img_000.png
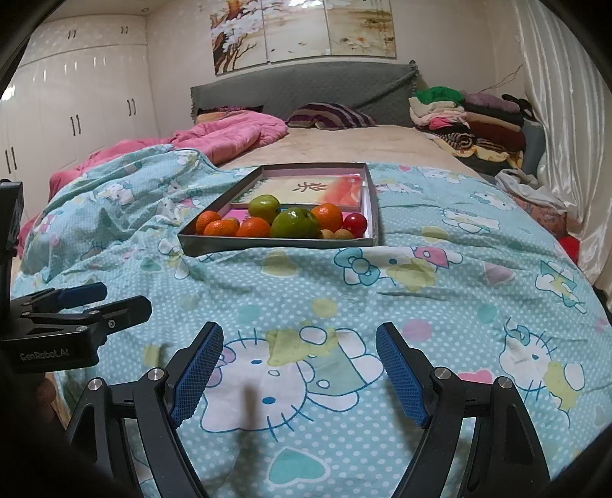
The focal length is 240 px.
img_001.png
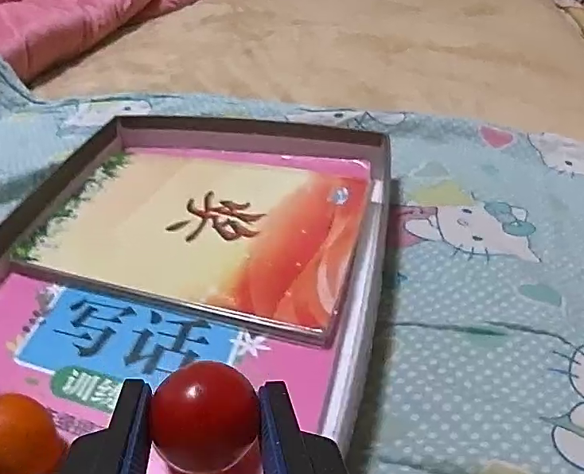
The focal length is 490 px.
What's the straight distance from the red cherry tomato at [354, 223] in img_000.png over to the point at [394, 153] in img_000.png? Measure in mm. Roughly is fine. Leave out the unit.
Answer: 572
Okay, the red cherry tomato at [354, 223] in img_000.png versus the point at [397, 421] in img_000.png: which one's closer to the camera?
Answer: point at [397, 421] in img_000.png
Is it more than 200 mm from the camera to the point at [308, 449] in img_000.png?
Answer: no
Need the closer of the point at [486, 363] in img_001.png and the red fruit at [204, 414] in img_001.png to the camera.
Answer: red fruit at [204, 414] in img_001.png
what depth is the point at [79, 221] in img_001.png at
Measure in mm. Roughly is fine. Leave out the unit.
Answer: 303
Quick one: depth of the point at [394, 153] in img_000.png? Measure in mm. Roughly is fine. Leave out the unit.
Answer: 664
